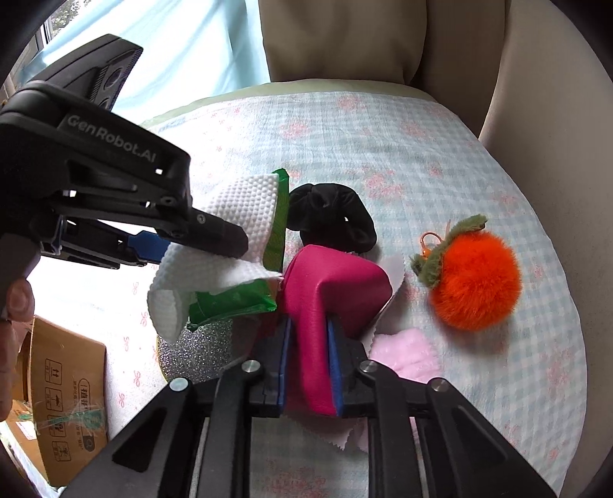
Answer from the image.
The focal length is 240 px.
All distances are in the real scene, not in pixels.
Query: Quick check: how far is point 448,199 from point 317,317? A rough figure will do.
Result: 8 in
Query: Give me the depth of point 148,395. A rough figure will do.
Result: 6 in
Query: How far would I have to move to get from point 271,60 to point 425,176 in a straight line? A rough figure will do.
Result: 19 in
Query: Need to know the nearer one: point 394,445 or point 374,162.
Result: point 394,445
